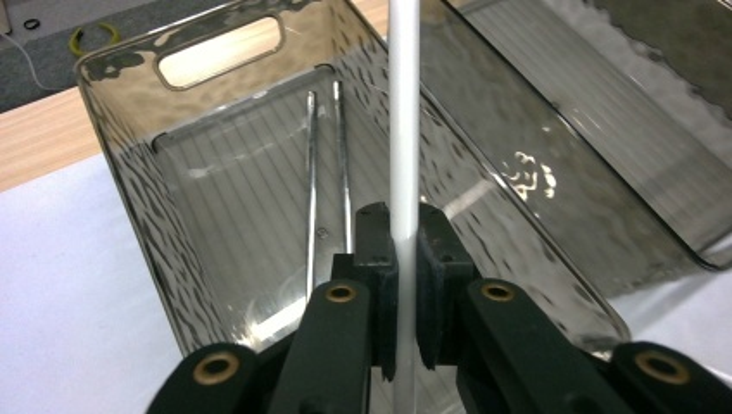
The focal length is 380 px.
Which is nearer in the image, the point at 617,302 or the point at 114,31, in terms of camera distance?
the point at 617,302

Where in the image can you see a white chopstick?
(406, 130)

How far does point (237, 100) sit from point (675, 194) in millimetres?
322

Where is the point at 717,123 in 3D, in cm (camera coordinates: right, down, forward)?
(24.7, -5.9, 26.2)

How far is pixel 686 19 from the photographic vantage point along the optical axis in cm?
25.0

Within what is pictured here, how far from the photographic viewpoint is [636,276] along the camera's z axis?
0.636 feet

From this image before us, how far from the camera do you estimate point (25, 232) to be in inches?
9.44

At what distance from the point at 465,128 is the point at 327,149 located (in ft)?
0.331

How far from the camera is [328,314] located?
66 millimetres

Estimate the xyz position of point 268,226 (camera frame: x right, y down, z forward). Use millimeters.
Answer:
(-63, 12, 242)

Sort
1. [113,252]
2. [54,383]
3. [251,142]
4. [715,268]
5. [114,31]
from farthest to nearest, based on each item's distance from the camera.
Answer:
1. [114,31]
2. [251,142]
3. [113,252]
4. [54,383]
5. [715,268]

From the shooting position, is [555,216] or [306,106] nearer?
[555,216]

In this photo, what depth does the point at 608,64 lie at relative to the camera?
0.306 metres

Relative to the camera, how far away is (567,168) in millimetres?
201

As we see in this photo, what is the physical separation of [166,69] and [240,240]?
11.7 centimetres

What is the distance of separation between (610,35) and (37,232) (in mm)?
441

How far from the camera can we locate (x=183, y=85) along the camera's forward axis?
0.251 meters

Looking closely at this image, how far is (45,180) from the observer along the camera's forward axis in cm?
25.5
